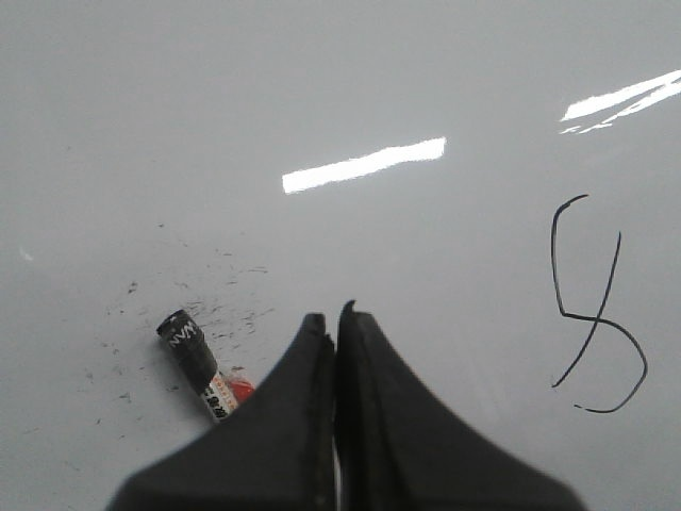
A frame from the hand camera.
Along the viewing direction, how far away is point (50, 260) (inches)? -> roughly 12.4 in
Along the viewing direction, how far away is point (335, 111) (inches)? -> roughly 13.4 in
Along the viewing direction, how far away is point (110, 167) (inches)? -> roughly 12.6 in
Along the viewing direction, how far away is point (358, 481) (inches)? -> roughly 3.2 in
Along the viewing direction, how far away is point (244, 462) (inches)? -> roughly 2.4 in
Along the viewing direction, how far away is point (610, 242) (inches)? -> roughly 14.6 in
